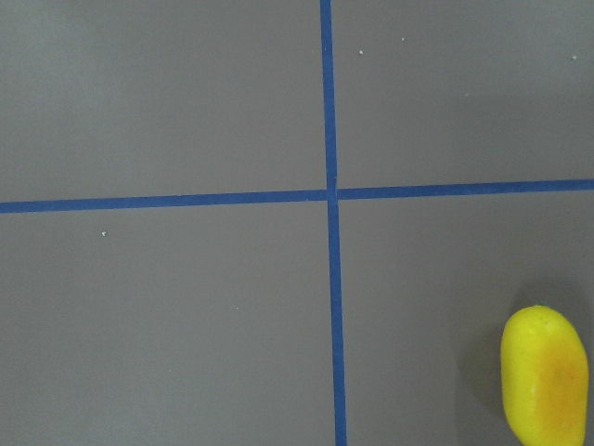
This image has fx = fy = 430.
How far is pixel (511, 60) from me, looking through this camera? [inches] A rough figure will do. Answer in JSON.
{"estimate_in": 15}
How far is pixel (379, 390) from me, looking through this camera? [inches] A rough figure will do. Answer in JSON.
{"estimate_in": 15}
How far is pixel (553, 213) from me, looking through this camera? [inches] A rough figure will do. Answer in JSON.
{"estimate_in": 15}
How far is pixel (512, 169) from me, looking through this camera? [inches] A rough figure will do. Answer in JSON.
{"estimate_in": 15}
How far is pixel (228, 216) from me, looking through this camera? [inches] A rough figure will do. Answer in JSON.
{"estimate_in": 15}
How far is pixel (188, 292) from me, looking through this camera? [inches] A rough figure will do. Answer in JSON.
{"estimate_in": 15}
